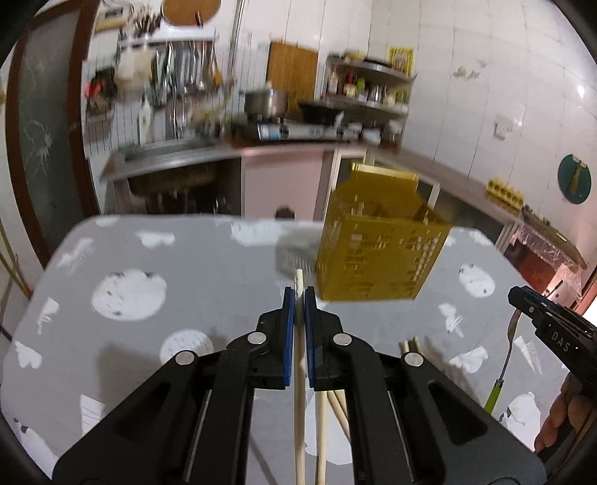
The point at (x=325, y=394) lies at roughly 18.8 cm from the camera.
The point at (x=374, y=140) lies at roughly 153.7 cm from the camera.
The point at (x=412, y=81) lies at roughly 144.7 cm from the camera.
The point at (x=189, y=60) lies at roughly 91.2 cm from the camera.
